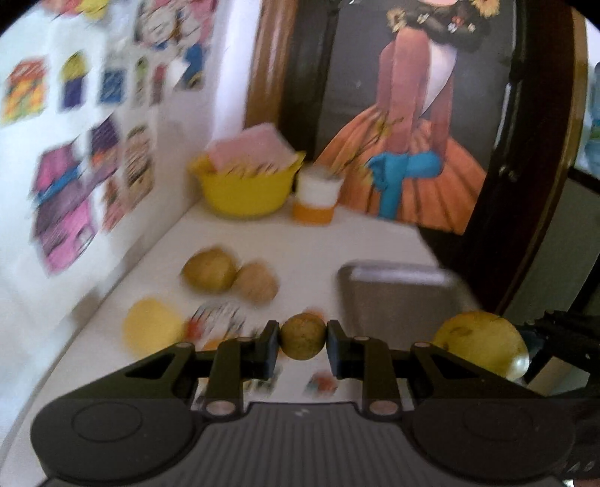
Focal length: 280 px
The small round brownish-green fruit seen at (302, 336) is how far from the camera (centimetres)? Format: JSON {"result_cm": 13.0}
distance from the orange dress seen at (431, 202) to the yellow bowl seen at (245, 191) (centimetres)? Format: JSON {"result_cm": 67.9}
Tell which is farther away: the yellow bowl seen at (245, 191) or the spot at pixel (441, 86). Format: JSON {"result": "spot at pixel (441, 86)"}
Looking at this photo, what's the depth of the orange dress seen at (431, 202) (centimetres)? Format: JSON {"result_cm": 86.0}
